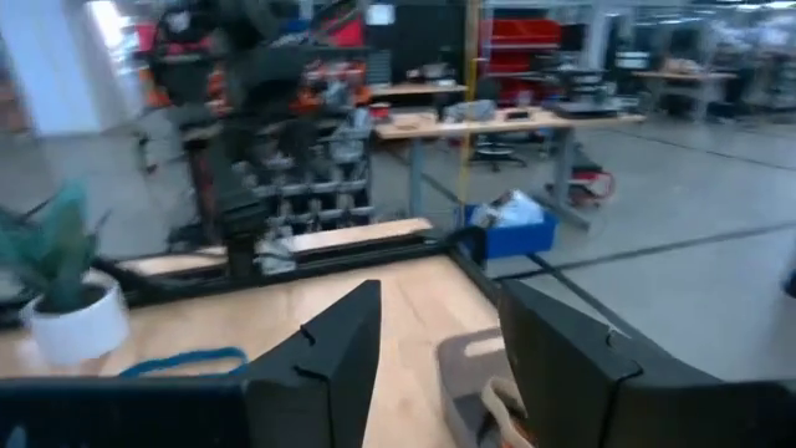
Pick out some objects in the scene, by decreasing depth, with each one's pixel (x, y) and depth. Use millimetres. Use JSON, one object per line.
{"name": "red storage bin", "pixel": [504, 31], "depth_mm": 4756}
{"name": "wooden workbench", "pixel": [399, 88], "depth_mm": 4583}
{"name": "black office chair", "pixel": [489, 148], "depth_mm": 4429}
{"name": "red can", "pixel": [379, 111], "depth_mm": 2621}
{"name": "wooden workbench", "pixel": [417, 125], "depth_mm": 2533}
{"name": "blue plastic bin", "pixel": [520, 240], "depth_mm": 2485}
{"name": "wooden workbench", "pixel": [428, 301], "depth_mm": 629}
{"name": "blue strap", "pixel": [188, 357], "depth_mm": 522}
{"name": "potted green plant", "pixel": [77, 312], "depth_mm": 494}

